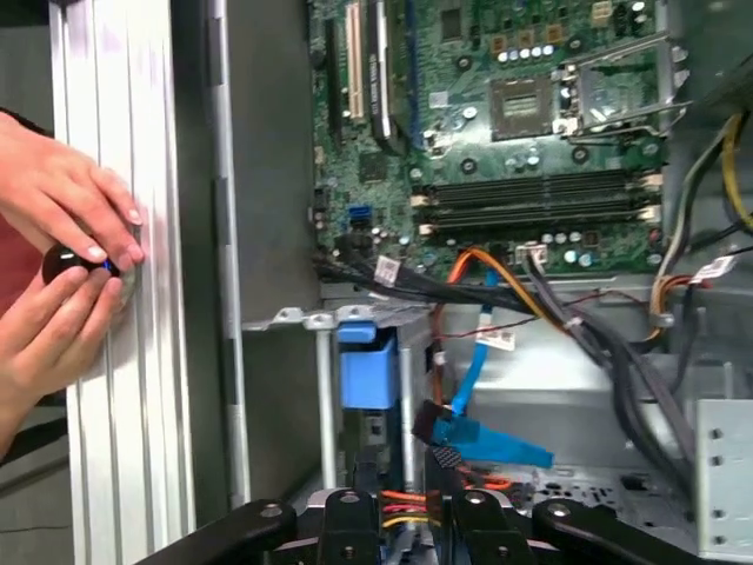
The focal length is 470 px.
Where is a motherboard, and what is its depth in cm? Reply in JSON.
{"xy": [495, 126], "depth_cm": 33.3}
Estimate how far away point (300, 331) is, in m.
0.347
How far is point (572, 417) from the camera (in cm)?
34.1
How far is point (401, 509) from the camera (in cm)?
21.6
